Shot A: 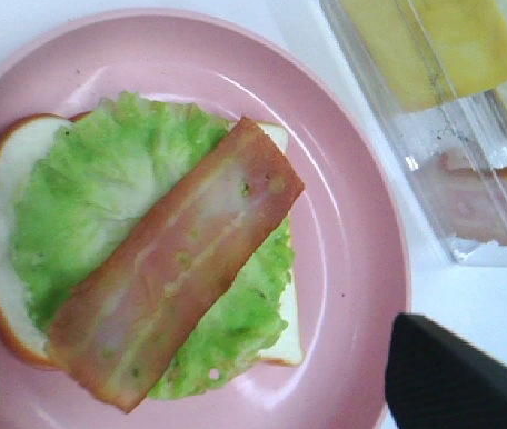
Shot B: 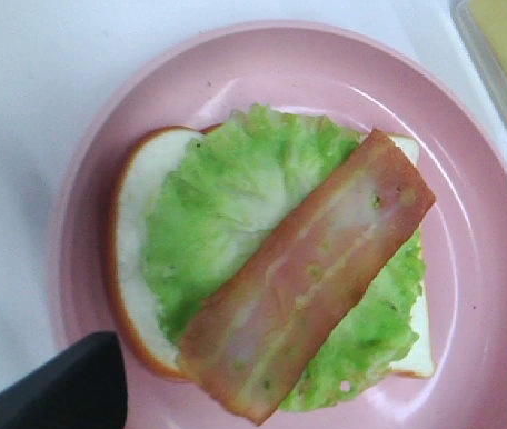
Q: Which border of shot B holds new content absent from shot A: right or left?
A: Left
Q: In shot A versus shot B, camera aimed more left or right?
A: Right
